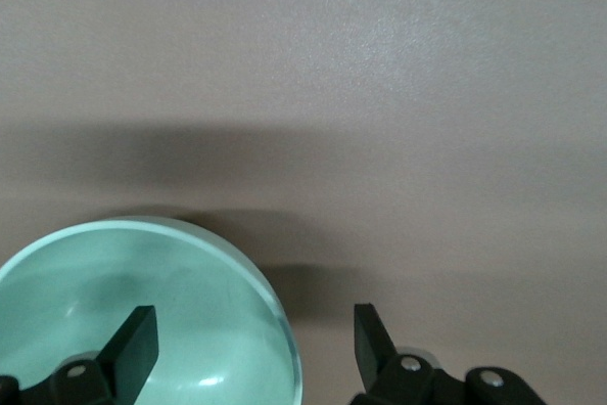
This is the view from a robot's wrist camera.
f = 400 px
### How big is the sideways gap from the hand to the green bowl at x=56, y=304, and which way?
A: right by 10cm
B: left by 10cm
B

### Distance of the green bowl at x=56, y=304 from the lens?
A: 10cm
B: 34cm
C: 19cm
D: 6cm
C

